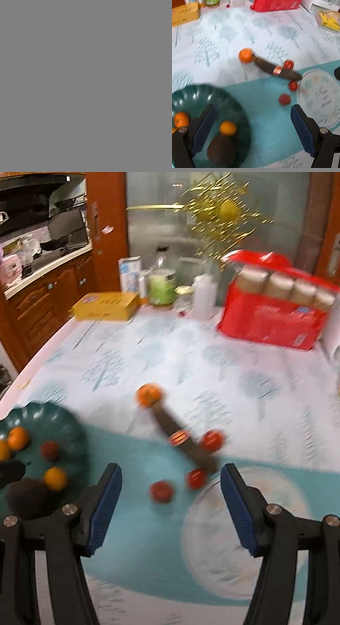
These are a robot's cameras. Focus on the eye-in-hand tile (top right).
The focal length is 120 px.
For a two-finger grasp, how wide is the tangerine located at column 245, row 55?
[A] 8.2 centimeters
[B] 4.2 centimeters
Answer: B
So how far is the yellow tissue pack located at column 328, row 21 from the tangerine located at column 245, row 55?
[A] 48.2 centimeters
[B] 24.0 centimeters
Answer: A
distance from camera to the dark green scalloped plate located at column 190, row 97?
[A] 27.2 centimeters
[B] 15.1 centimeters
Answer: A
So how far away from us is the tangerine located at column 245, row 55 in this picture?
[A] 32.8 centimeters
[B] 52.0 centimeters
[C] 20.7 centimeters
Answer: A
Tell me which of the blackened banana located at column 268, row 67 and the yellow tissue pack located at column 328, row 21 sits nearer to the lens.
[A] the yellow tissue pack
[B] the blackened banana
Answer: B
For the log: distance between the dark green scalloped plate located at column 190, row 97 and the yellow box located at column 181, row 15?
[A] 16.3 centimeters
[B] 35.8 centimeters
Answer: B
Estimate depth: the dark brown round fruit located at column 221, row 149.
[A] 19.4 centimeters
[B] 11.7 centimeters
[C] 7.1 centimeters
Answer: A
